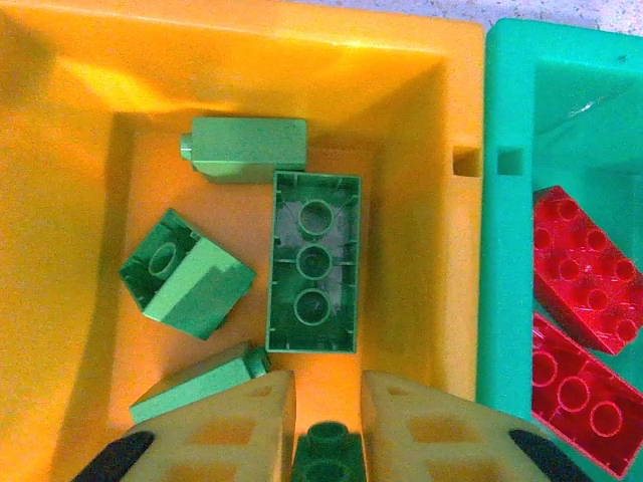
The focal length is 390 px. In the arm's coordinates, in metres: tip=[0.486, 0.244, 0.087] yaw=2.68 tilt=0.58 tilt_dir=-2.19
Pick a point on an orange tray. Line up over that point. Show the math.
Orange tray: pixel (251, 25)
Spot straight below the gripper: (317, 361)
Offset right in the image ≈ -0.017 m
Offset up in the image ≈ 0.084 m
Image right, in the arm's axes = (cos(yaw), sin(yaw)) = (cos(2.68), sin(2.68)) = (-0.895, 0.445)
Image up, in the arm's axes = (-sin(yaw), cos(yaw)) = (-0.445, -0.895)
Move = offset right * image right + offset up * image up = -0.017 * (-0.895, 0.445) + 0.084 * (-0.445, -0.895) = (-0.022, -0.083) m
New position = tip + move = (0.486, 0.244) + (-0.022, -0.083) = (0.464, 0.161) m
Distance to move = sqrt((-0.022)^2 + (-0.083)^2) = 0.086 m
Lined up before the move (within 0.02 m)? 0.086 >= 0.02, so no
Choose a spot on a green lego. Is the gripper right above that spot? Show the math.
Green lego: pixel (324, 457)
Spot straight below the gripper: (317, 361)
Offset right in the image ≈ -0.002 m
Offset up in the image ≈ -0.011 m
Image right, in the arm's axes = (cos(yaw), sin(yaw)) = (cos(2.68), sin(2.68)) = (-0.895, 0.445)
Image up, in the arm's axes = (-sin(yaw), cos(yaw)) = (-0.445, -0.895)
Move = offset right * image right + offset up * image up = -0.002 * (-0.895, 0.445) + (-0.011) * (-0.445, -0.895) = (0.007, 0.009) m
New position = tip + move = (0.486, 0.244) + (0.007, 0.009) = (0.493, 0.253) m
Distance to move = sqrt(0.007^2 + 0.009^2) = 0.011 m
Lined up (within 0.02 m)? 0.011 < 0.02, so yes
